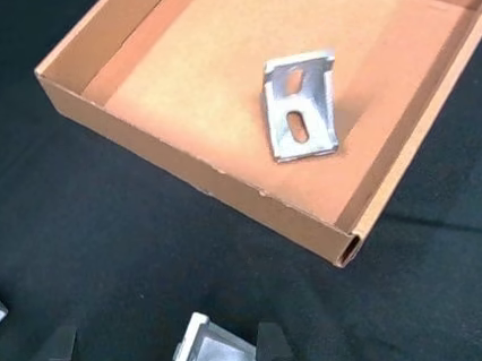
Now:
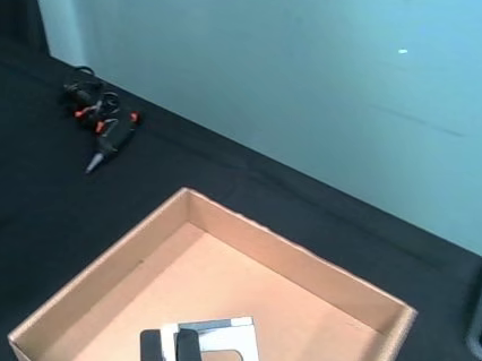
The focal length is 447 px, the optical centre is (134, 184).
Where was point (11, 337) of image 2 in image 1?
[39, 71]
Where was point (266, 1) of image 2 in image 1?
out of view
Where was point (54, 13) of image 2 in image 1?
out of view
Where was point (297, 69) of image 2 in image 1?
out of view
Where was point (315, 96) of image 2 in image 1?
out of view
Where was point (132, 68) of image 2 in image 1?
out of view
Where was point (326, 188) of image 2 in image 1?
out of view
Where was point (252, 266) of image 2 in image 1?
out of view
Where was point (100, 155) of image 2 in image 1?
out of view
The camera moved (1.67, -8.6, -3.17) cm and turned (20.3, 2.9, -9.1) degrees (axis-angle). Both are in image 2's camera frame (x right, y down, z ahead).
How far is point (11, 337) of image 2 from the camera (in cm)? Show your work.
Same point in image 1: (39, 71)
Lens distortion: small
Without the rotation = (39, 71) rotated by (-20.3, -2.9, 9.1) degrees = (25, 216)
Shift in y = 216 - 337 = -121 px
Pixels from centre = 216 - 184 = 32 px
Depth = (focal length × move down - pixels from centre × move ahead) / shift = (447 × (-8.6) - 32 × (-3.17)) / (-121) = (-3844.2 - (-101.44)) / (-121) = -3742.76 / (-121) = 30.9 cm
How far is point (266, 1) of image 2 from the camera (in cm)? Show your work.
Same point in image 1: out of view, so can't triangulate
Estimated depth ≈ 70.7 cm
